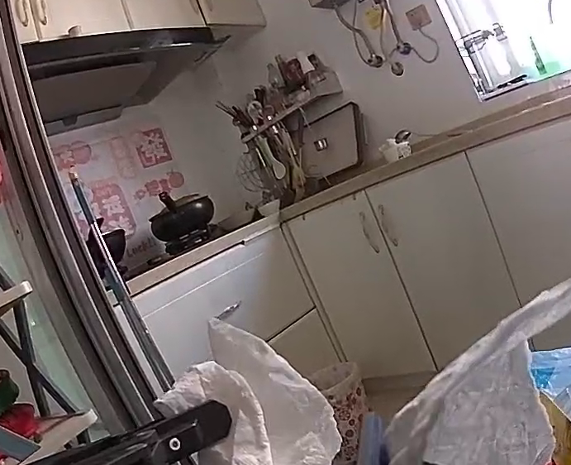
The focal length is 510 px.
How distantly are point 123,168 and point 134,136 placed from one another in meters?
0.161

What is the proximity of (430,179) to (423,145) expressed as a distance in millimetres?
429

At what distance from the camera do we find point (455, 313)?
1.513 meters

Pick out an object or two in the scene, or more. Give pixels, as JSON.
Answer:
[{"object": "thin creased white paper sheet", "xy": [498, 406]}]

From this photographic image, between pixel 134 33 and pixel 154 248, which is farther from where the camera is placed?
pixel 154 248

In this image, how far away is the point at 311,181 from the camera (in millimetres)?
2166

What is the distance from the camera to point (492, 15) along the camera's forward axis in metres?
1.721

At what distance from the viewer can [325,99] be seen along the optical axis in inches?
84.90

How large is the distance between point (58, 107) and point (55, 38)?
0.375 metres

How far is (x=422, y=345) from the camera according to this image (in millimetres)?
1621

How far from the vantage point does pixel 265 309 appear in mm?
1688

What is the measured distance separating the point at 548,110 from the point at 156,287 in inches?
45.83

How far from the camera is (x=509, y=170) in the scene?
50.35 inches

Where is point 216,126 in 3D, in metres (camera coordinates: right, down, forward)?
(-0.343, -0.511, 2.411)

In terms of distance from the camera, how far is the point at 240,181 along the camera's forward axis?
95.00 inches

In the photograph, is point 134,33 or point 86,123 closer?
point 134,33

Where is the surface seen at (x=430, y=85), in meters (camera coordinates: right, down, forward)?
(0.541, -0.588, 1.890)

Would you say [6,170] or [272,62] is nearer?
[6,170]
